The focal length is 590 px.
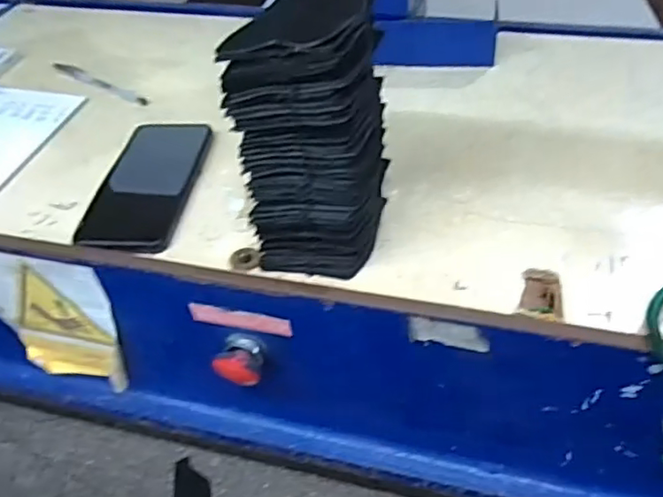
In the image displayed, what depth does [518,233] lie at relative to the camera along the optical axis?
0.44m

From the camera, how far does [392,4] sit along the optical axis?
0.59 metres

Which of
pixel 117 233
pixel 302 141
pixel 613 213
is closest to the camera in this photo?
pixel 302 141

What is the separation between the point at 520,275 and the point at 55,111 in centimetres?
48.7

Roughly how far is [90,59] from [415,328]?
57.9 cm

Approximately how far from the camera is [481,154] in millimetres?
512

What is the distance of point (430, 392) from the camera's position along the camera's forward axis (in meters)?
0.46

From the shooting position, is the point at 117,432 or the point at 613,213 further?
the point at 117,432

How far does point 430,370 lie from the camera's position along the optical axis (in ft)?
1.42

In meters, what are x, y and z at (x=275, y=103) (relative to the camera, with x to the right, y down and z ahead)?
(-0.032, -0.084, 0.343)

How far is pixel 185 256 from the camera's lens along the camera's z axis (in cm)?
45.8

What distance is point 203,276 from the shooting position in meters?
0.43

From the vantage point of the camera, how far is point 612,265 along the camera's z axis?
1.355 ft

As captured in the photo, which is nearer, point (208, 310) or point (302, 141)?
point (302, 141)

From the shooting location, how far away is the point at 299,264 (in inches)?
17.02

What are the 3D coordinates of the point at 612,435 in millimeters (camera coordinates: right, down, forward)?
(205, 136, 424)

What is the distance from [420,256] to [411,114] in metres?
0.17

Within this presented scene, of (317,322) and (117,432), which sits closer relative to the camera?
(317,322)

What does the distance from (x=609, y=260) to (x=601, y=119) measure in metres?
0.19

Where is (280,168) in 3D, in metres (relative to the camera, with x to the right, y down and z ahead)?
(-0.032, -0.050, 0.371)

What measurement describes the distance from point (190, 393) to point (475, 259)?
294 mm

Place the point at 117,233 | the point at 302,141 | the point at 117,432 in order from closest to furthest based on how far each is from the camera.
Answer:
the point at 302,141 → the point at 117,233 → the point at 117,432

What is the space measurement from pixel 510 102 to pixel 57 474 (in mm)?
631
